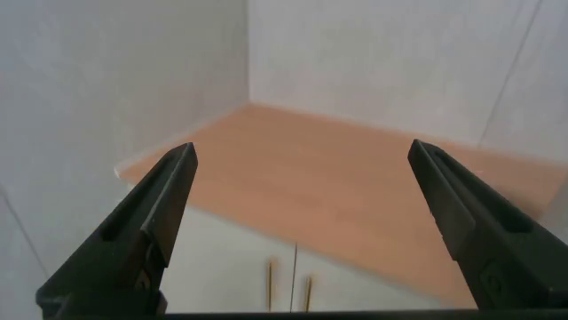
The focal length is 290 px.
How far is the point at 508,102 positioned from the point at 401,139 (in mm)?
287

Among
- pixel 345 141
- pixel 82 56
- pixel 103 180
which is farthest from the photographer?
pixel 345 141

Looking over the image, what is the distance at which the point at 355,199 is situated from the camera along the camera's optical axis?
587 millimetres

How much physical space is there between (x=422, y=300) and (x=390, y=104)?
2.053 ft

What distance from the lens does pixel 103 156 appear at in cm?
62.3

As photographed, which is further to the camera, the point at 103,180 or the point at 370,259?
the point at 103,180

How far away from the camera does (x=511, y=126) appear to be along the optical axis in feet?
2.57

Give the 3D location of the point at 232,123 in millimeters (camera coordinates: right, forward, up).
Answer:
(-155, 917, 131)

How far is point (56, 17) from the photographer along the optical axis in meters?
0.48

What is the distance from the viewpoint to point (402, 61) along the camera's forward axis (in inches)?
32.54

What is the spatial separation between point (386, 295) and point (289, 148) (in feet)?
1.42

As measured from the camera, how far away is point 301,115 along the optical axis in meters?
1.01

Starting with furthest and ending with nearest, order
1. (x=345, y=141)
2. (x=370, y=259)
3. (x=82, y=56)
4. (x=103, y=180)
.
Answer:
(x=345, y=141), (x=103, y=180), (x=82, y=56), (x=370, y=259)

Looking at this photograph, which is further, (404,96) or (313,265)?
(404,96)

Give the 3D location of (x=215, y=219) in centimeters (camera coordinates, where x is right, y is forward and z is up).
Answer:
(-12.8, 55.5, -10.6)

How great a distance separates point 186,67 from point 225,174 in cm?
34.7

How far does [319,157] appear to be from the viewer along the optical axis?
0.74m

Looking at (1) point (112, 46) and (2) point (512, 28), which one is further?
(2) point (512, 28)

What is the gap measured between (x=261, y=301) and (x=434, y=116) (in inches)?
28.16

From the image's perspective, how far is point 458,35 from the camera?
742 millimetres

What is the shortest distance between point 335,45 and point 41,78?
29.15 inches

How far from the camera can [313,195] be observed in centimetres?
59.3

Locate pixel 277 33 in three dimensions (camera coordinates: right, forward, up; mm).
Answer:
(-14, 948, 435)
